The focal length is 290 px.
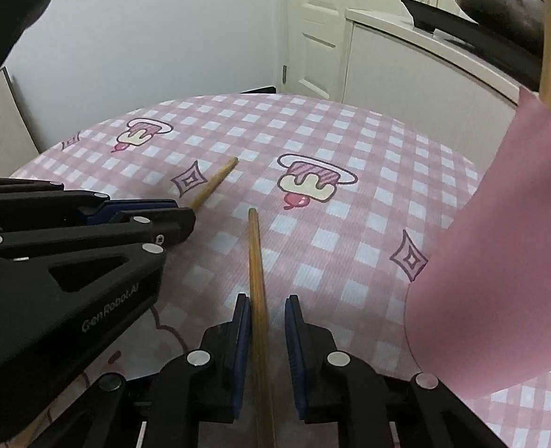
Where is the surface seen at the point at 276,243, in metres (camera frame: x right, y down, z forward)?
(0.000, 0.010, 0.150)

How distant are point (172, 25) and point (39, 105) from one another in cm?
74.3

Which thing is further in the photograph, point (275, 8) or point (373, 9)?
point (275, 8)

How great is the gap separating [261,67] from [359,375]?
1675 mm

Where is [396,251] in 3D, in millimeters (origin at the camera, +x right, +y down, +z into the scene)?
(67, 15, 148)

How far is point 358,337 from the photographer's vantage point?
11.8cm

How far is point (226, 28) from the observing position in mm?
1200

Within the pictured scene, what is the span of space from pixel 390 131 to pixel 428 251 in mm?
125

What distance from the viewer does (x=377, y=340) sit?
117 millimetres

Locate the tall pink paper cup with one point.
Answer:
(523, 255)

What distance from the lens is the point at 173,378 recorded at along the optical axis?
0.064m

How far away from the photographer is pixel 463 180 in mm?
192

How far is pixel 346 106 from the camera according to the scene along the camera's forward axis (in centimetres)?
25.4

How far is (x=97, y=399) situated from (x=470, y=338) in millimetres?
115

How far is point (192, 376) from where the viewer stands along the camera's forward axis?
0.067 m

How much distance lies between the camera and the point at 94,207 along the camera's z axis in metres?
0.112

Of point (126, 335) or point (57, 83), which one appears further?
point (57, 83)

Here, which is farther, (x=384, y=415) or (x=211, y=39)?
(x=211, y=39)
